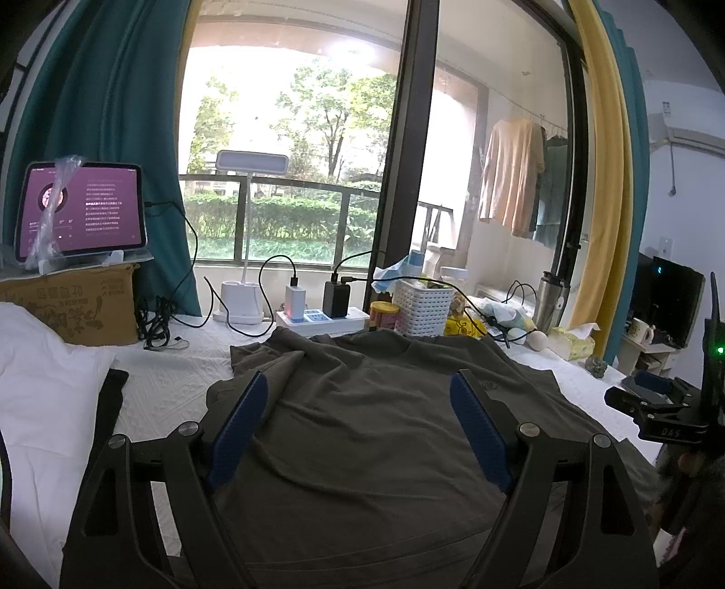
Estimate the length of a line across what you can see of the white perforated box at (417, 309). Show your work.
Actual size ≈ 11.2 cm
Opposite edges: (393, 303), (446, 316)
Size in the image = √((446 - 393)² + (316 - 303)²) = 55 px
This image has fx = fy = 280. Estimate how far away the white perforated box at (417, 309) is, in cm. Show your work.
Depth = focal length · actual size / size in the image = 280 · 11.2 / 55 = 57.0 cm
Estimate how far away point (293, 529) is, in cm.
15.6
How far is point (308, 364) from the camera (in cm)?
39.5
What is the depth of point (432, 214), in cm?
228.4
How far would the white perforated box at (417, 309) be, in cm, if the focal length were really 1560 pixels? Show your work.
Depth = focal length · actual size / size in the image = 1560 · 11.2 / 55 = 317.7 cm
